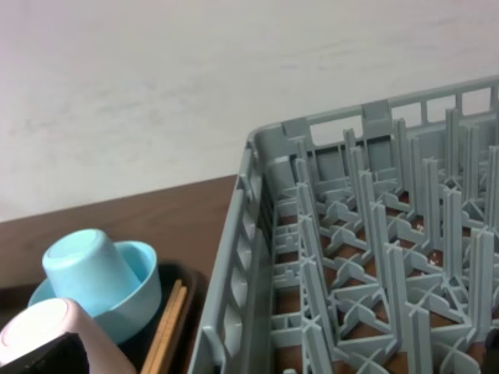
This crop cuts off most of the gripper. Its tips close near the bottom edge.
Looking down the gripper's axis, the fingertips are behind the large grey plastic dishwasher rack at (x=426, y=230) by 26.9 cm.
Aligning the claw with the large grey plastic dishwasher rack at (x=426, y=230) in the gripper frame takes 14.0 cm right and 9.4 cm down.
